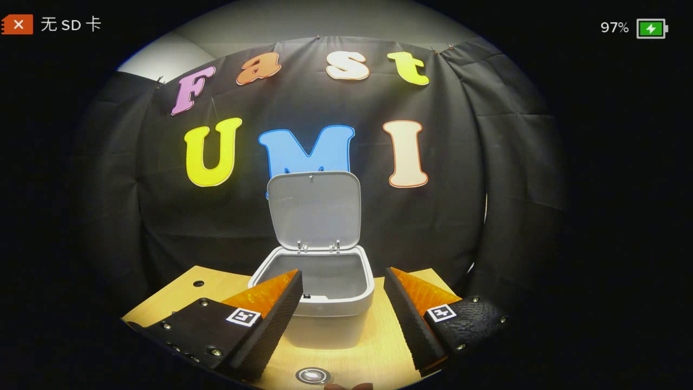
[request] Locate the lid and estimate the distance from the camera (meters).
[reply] [314, 211], 0.354 metres
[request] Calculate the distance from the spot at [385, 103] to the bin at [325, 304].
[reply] 0.738 metres.
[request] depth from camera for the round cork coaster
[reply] Can't see any round cork coaster.
